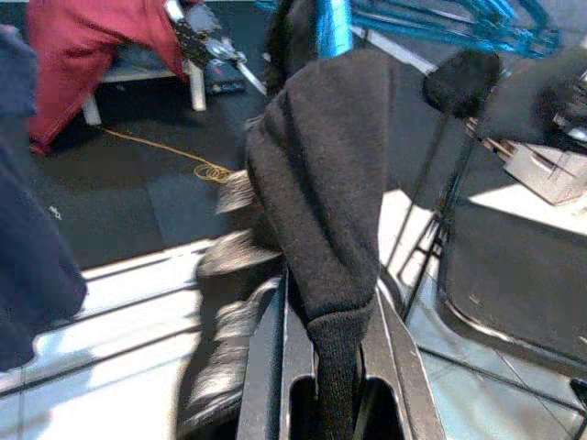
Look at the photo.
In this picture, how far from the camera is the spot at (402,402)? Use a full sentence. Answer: The camera sees the spot at (402,402) at a depth of 6 centimeters.
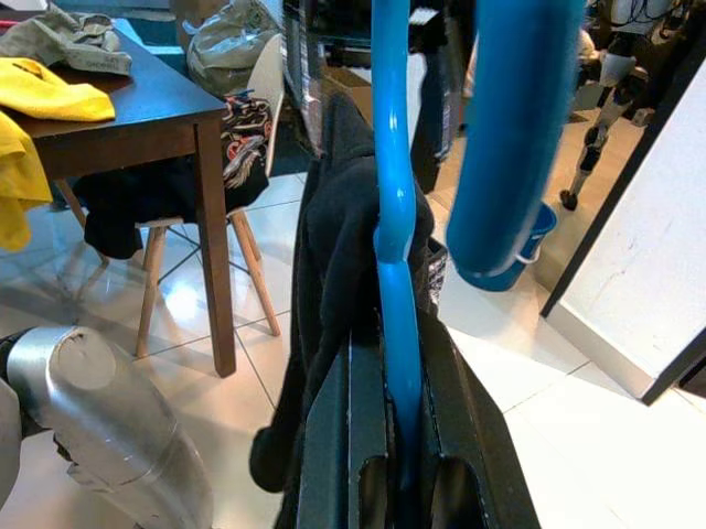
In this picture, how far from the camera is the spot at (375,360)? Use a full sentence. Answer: The camera sees the spot at (375,360) at a depth of 8 centimeters.
